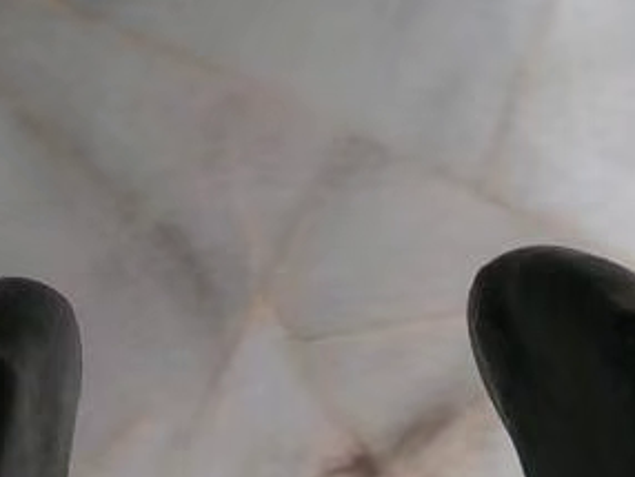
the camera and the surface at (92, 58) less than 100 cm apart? yes
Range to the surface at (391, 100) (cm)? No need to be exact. 69 cm
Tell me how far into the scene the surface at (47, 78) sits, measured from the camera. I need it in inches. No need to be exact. 27 in
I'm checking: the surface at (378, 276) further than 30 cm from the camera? yes
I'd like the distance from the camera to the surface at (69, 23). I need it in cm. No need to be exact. 69 cm
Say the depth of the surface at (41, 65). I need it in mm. 683 mm
